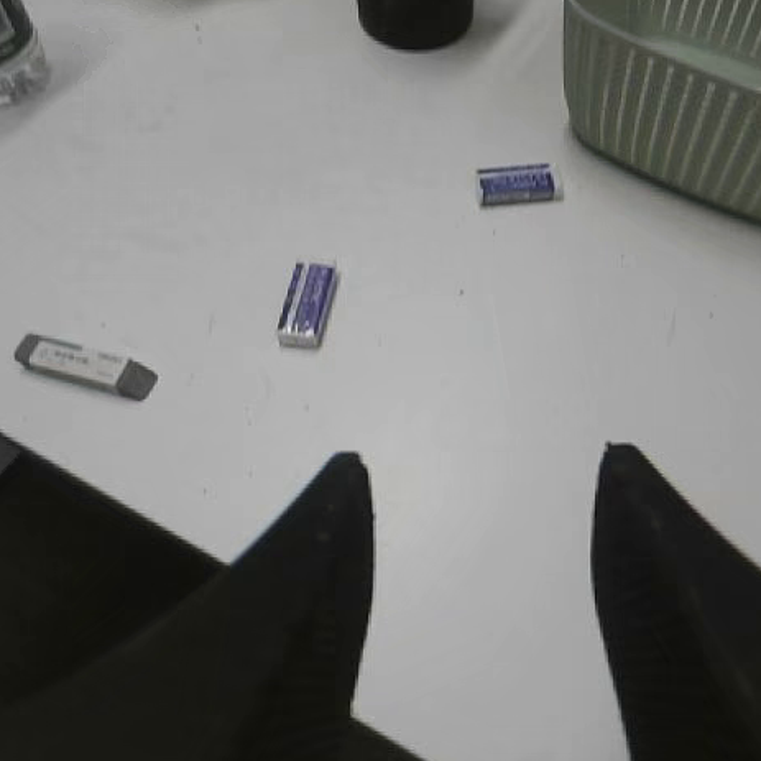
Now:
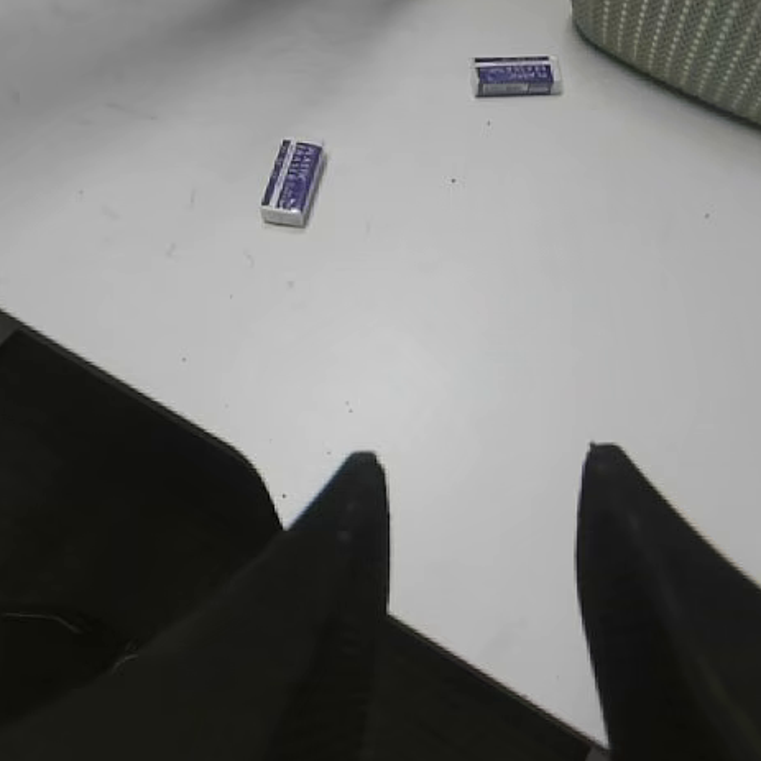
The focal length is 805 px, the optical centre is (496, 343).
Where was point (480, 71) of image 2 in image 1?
[484, 182]
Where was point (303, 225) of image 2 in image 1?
[317, 346]
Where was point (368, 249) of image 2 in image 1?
[381, 365]
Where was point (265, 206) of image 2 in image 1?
[281, 329]
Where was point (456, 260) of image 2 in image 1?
[467, 372]
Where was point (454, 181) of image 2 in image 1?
[462, 292]
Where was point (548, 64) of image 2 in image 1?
[548, 172]
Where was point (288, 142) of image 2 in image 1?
[301, 265]
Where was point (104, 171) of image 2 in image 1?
[124, 302]
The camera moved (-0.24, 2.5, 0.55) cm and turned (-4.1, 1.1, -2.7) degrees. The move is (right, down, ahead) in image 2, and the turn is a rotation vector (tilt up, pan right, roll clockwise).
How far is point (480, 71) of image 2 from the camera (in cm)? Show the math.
In image 1: (484, 182)
Lens distortion: small
Corrected for the turn = (484, 182) rotated by (4.1, -1.1, 2.7) degrees = (477, 120)
Parallax in y = 120 - 71 = 49 px
Pixels from centre = 120 - 343 = -223 px
Depth = (focal length * move down - pixels from centre * move ahead) / parallax = (805 * 2.5 - (-223) * 0.55) / 49 = (2012.5 - (-122.65)) / 49 = 2135.15 / 49 = 43.6 cm
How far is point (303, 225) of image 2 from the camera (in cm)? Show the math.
In image 1: (317, 346)
Lens distortion: small
Corrected for the turn = (317, 346) rotated by (4.1, -1.1, 2.7) degrees = (302, 279)
Parallax in y = 279 - 225 = 54 px
Pixels from centre = 279 - 343 = -64 px
Depth = (focal length * move down - pixels from centre * move ahead) / parallax = (805 * 2.5 - (-64) * 0.55) / 54 = (2012.5 - (-35.2)) / 54 = 2047.7 / 54 = 37.9 cm
